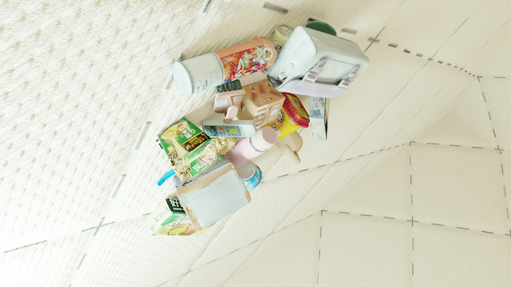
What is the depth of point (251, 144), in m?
1.015
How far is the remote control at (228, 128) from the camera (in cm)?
92.5
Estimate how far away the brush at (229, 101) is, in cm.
83.4
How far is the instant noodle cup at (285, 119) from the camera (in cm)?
107.6
